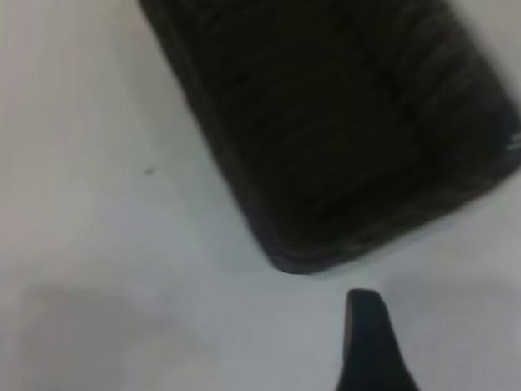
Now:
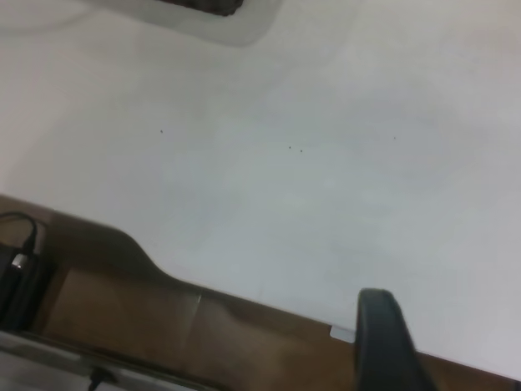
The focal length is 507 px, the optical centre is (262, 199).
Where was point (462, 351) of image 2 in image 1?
out of view
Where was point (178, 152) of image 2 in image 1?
[233, 374]
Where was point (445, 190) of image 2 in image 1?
[518, 360]
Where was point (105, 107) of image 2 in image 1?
[156, 341]
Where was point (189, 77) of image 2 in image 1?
[226, 291]
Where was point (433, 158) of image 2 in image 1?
[497, 326]
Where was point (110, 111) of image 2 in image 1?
[161, 344]
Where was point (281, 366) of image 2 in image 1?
out of view
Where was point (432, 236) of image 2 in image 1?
out of view
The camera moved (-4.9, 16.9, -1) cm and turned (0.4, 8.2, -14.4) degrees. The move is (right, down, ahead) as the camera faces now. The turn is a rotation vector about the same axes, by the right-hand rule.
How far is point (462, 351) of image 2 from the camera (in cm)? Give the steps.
Same point in image 1: out of view, so can't triangulate
Depth by eye ≈ 38.8 cm
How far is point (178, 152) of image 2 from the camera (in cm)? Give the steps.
Same point in image 1: (233, 374)
Lens distortion: small
With the camera's turn undone = (233, 374) rotated by (-0.4, -8.2, 14.4) degrees = (115, 360)
Parallax in y = 360 − 152 = 208 px
Pixels from centre = 360 − 199 = 161 px
Depth = (focal length × move down − pixels from centre × move ahead) ÷ parallax = (507 × 16.9 − 161 × (-1)) ÷ 208 = (8568.3 − (-161)) ÷ 208 = 8729.3 ÷ 208 = 42.0 cm
